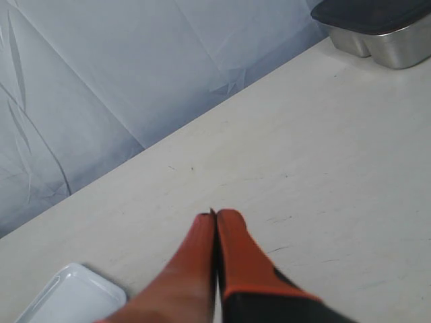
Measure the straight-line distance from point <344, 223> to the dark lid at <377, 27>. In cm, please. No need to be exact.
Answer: 28 cm
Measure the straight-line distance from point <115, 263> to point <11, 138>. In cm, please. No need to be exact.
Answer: 43 cm
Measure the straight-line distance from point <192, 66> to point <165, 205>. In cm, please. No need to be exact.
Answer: 33 cm
